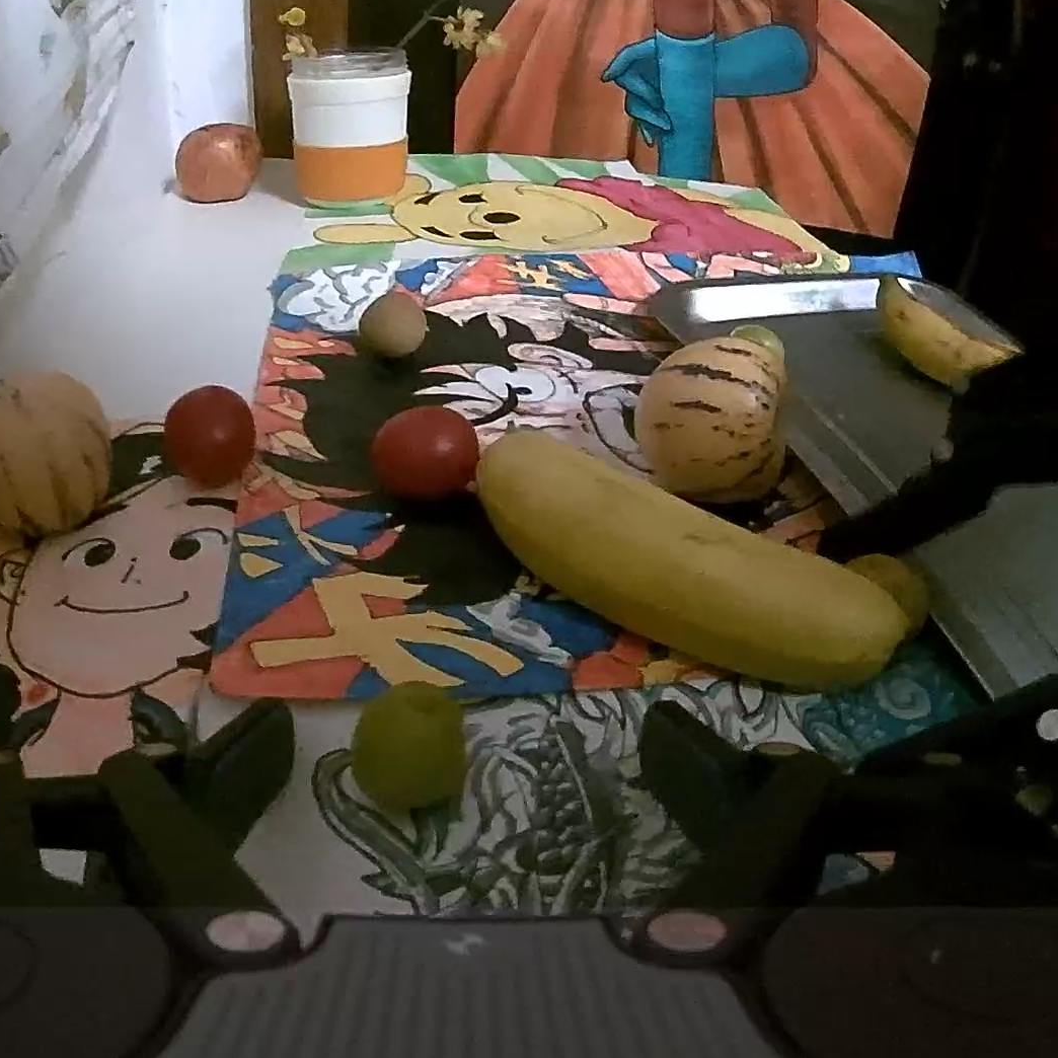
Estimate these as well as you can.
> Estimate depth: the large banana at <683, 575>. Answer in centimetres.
17.7 centimetres
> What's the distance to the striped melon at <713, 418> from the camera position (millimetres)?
212 millimetres
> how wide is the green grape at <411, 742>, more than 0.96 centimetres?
yes
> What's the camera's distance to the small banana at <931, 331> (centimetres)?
30.3 centimetres
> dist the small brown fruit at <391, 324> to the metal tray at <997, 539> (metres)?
0.254 metres
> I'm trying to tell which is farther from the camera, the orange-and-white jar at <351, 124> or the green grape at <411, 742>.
the orange-and-white jar
